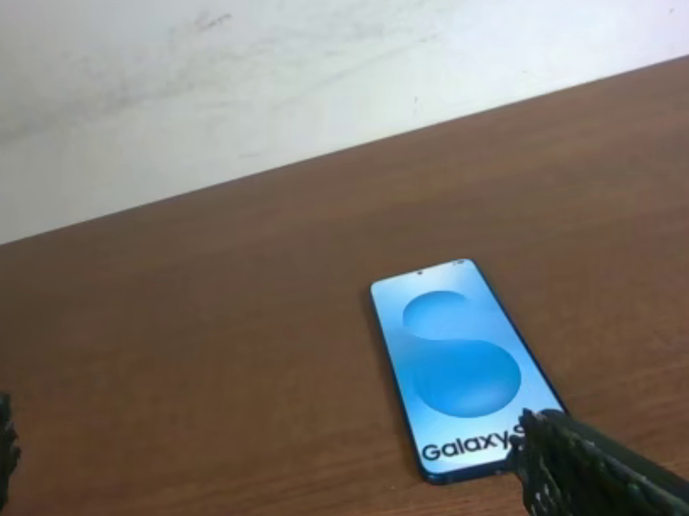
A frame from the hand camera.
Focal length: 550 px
Which way to the phone from the tool tip, left or right?
right
please estimate depth for the phone
(Unit: inches)
11.6 in
